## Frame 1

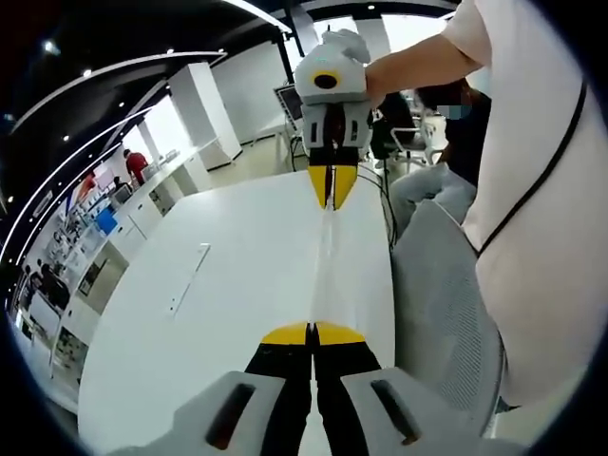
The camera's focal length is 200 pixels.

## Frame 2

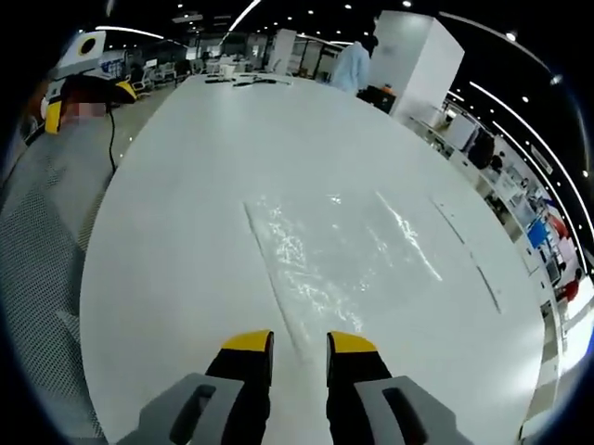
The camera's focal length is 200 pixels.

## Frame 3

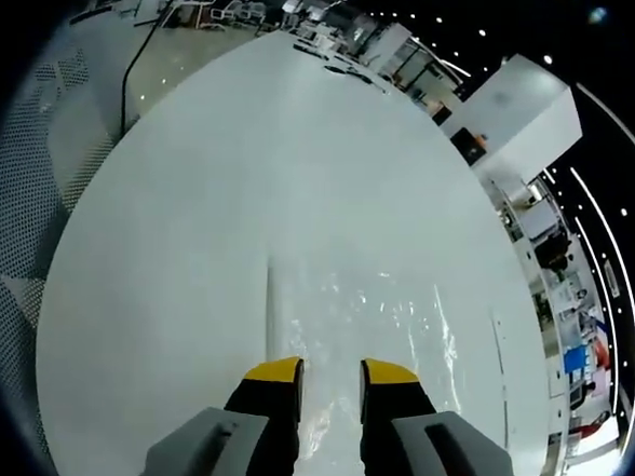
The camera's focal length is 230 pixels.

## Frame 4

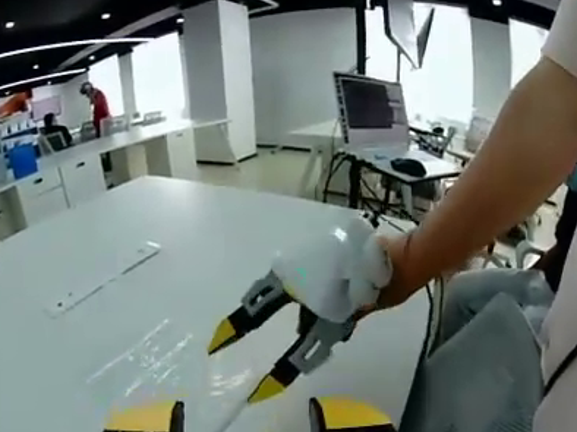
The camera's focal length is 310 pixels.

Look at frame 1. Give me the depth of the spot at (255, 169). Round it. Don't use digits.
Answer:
Three hundred fourteen centimetres
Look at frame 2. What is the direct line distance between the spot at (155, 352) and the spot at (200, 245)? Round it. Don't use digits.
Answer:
Eleven centimetres
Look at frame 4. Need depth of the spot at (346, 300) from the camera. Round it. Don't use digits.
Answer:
Twenty-one centimetres
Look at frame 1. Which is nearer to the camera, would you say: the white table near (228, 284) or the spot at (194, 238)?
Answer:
The white table near (228, 284)
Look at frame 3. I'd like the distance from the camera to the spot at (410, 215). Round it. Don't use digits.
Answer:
Thirty-two centimetres
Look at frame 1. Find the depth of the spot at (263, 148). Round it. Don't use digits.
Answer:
Three hundred ninety-eight centimetres
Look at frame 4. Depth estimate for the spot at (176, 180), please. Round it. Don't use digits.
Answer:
One hundred seventeen centimetres
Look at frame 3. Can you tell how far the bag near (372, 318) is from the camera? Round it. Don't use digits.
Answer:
Nineteen centimetres
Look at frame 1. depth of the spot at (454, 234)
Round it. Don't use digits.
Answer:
Twenty-six centimetres
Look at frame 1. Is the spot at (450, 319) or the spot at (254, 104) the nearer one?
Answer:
The spot at (450, 319)
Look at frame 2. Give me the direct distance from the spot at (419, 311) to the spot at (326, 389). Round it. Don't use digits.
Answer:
Thirteen centimetres
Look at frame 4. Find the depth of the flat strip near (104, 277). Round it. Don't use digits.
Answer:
Fifty-five centimetres
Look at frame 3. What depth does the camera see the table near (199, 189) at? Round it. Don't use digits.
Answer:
Seventeen centimetres
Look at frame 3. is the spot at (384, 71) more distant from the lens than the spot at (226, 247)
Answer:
Yes
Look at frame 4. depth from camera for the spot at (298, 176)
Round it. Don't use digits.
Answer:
Three hundred seventy-four centimetres
